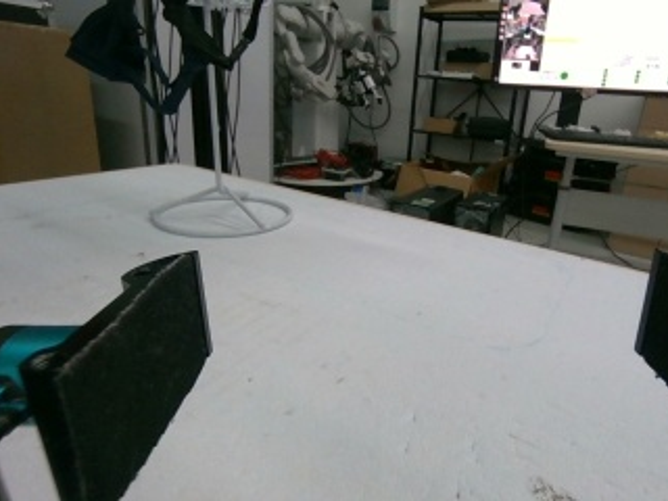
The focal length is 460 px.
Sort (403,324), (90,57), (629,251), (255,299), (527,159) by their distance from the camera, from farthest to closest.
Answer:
(527,159) > (629,251) > (90,57) > (255,299) > (403,324)

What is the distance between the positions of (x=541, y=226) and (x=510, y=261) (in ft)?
8.165

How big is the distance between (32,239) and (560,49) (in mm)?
1652

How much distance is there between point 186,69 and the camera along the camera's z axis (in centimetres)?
33.3

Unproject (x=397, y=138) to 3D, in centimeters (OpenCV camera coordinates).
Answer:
(49.3, -85.6, 344.8)

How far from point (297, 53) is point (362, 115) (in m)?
0.896

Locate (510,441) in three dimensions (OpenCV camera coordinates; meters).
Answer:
(0.076, 0.083, 0.190)

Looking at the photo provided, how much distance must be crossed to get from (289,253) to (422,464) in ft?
0.775

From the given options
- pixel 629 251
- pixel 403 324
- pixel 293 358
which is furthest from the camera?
pixel 629 251

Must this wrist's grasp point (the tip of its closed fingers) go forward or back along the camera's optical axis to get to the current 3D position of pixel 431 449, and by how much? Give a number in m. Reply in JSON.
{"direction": "forward", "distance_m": 0.074}

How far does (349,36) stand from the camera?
301.4 centimetres

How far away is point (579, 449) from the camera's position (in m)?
0.185

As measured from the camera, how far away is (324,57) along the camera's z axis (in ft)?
9.485

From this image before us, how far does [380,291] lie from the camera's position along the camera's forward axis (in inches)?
12.75

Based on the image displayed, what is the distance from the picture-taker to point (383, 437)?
192 millimetres

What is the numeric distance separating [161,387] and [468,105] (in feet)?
11.321

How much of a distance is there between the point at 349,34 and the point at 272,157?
1.043 m

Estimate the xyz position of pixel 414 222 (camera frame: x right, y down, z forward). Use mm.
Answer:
(87, -30, 485)

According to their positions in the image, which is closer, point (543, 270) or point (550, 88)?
point (543, 270)

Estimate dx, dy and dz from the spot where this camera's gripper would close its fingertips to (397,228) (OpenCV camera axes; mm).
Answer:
(47, -29, 352)

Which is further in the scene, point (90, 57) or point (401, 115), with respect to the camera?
point (401, 115)

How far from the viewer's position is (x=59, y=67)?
5.743 feet

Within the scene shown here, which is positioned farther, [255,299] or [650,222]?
[650,222]

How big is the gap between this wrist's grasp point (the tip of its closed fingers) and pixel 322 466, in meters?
0.105

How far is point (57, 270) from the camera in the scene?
341 mm

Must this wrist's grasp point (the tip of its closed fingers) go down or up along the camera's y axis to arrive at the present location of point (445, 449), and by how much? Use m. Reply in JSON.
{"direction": "down", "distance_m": 0.077}

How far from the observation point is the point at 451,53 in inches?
117.79
